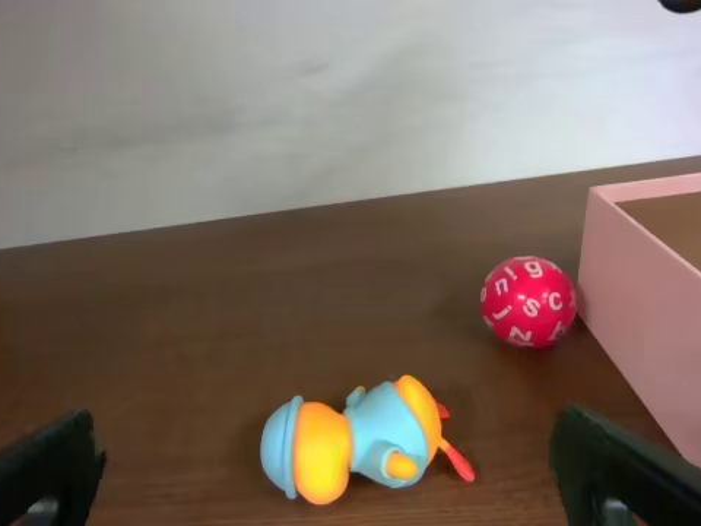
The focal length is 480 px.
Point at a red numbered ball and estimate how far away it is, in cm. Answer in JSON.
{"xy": [527, 291], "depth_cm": 31.8}
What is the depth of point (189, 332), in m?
0.429
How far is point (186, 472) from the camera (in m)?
0.297
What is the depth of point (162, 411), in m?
0.346
